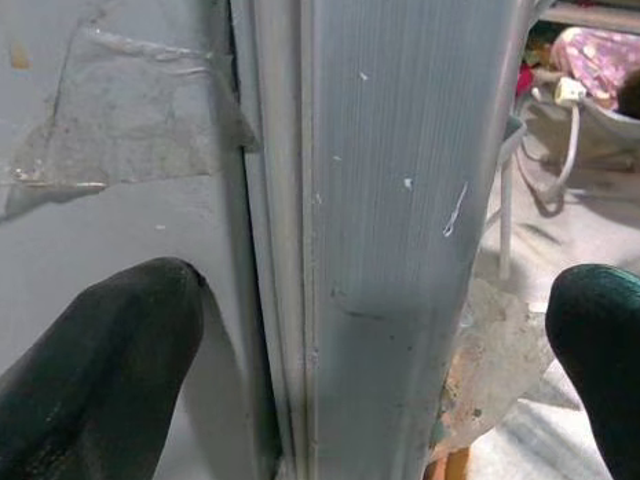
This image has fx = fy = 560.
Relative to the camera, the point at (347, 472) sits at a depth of 13 cm.
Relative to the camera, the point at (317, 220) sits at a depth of 9 cm.
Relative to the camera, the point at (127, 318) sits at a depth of 8 cm.
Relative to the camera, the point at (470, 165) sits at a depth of 8 cm.
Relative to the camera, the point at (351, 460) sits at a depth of 12 cm.
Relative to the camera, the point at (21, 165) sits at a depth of 9 cm.
